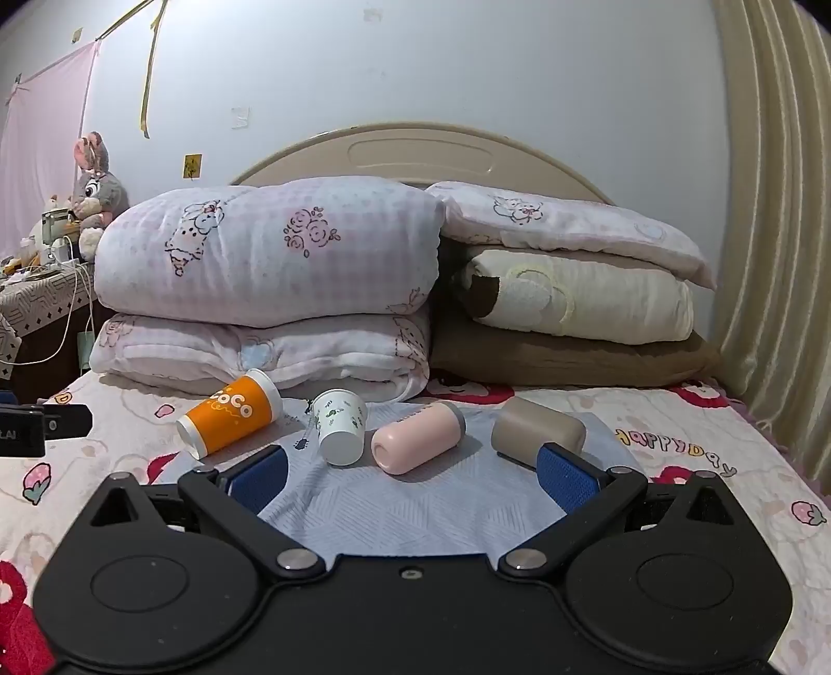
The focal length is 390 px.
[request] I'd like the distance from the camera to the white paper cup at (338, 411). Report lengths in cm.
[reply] Around 44.2cm.
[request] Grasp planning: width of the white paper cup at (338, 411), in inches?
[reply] Around 2.2in.
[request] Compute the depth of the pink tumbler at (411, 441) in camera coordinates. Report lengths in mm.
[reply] Around 417mm.
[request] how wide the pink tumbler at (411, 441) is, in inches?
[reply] Around 2.2in.
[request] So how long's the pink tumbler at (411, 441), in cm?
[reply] Around 11.8cm.
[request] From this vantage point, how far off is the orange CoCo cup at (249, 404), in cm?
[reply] Around 45.3cm.
